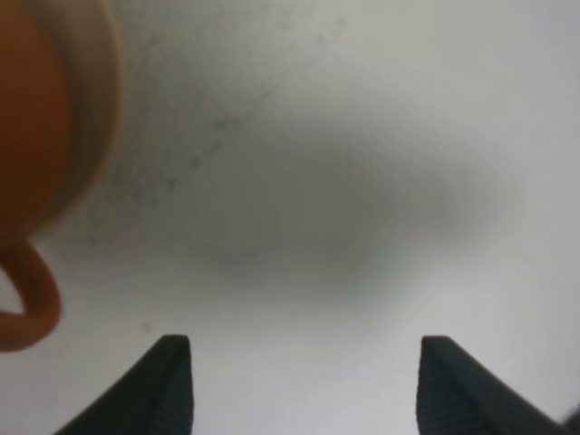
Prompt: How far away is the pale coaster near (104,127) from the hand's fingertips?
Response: Roughly 4.3 inches.

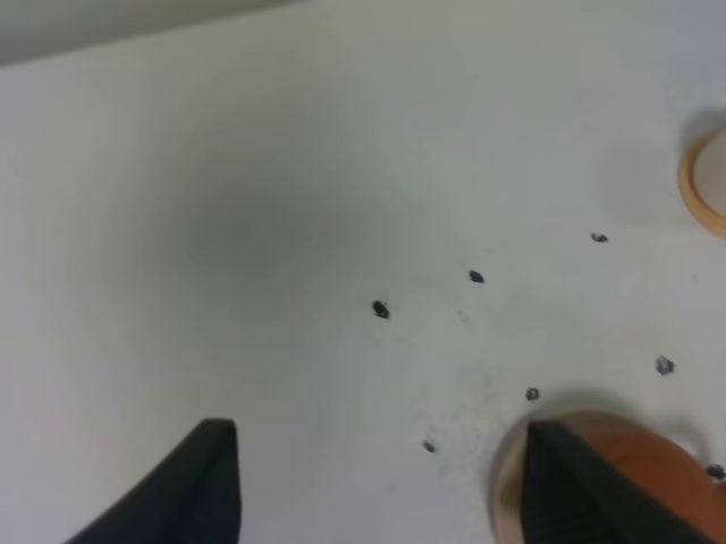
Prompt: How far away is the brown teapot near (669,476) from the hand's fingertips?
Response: Roughly 9.8 inches.

